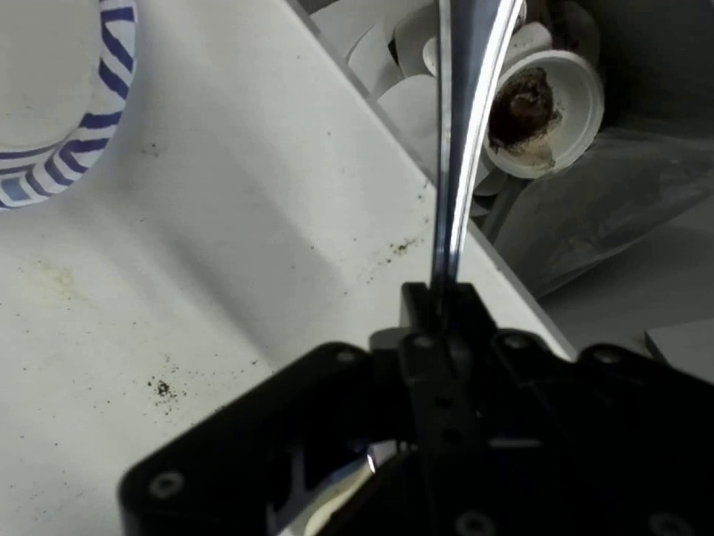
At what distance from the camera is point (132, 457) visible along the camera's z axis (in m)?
0.297

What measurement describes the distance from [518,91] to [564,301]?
0.944 ft

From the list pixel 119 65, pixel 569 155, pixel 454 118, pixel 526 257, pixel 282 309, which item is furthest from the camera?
pixel 569 155

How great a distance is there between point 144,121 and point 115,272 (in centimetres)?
7.5

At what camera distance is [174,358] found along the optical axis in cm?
27.4

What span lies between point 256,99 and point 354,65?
1.461 feet

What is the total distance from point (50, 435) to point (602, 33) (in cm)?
69.5

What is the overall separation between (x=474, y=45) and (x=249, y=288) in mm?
161

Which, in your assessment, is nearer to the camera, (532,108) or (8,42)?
(8,42)

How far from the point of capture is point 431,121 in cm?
68.0

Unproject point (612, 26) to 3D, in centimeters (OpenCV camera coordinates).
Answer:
(29.1, -27.6, 63.7)

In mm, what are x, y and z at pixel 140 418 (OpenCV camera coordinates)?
(-117, 81, 289)

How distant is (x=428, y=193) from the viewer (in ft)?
0.764

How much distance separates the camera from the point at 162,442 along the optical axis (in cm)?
29.1

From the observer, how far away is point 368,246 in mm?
243

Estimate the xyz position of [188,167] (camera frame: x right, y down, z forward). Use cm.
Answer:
(-7.6, -4.5, 24.4)

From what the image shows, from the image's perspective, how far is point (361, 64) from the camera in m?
0.654

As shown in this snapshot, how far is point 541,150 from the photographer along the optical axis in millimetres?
724

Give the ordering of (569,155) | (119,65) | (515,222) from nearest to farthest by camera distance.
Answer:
(119,65)
(515,222)
(569,155)

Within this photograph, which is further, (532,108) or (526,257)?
(532,108)

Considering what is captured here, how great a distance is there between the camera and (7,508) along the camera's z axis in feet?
1.056

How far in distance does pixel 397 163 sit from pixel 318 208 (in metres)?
0.040

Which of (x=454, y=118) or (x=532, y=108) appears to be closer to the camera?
(x=454, y=118)
